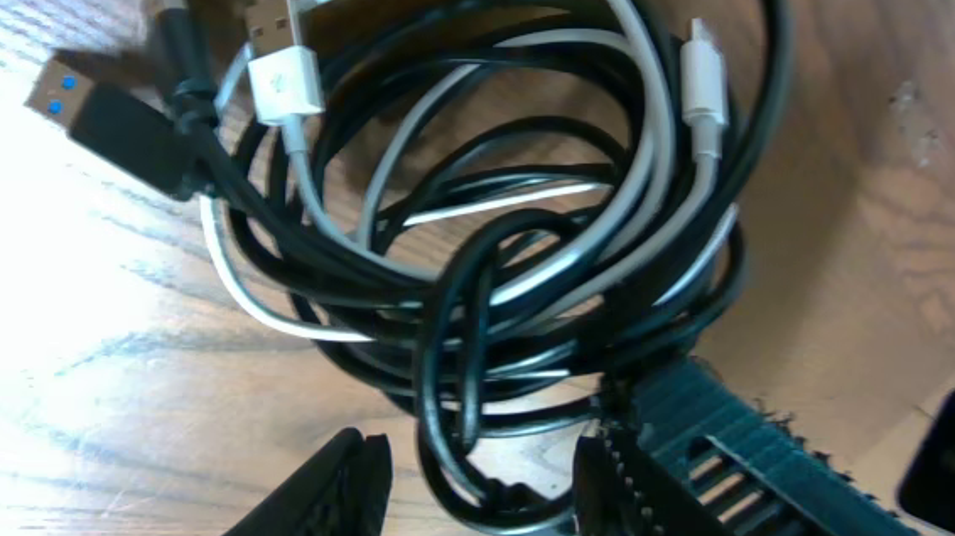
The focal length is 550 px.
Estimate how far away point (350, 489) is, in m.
0.083
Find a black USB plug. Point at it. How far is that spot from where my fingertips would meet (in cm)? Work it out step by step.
Where the fingertips would meet: at (477, 462), depth ≈ 9.5 cm
Black USB plug: at (113, 123), depth ≈ 10.8 cm
Forward = object depth − fingertip depth = 10.8 − 9.5 = 1.3 cm
Right of the fingertips ≈ -7.3 cm
Down from the fingertips ≈ -6.3 cm
Distance = √(forward² + right² + down²) = √(1.3² + (-7.3)² + (-6.3)²) = 9.7 cm
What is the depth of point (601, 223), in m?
0.104
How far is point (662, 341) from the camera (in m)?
0.108
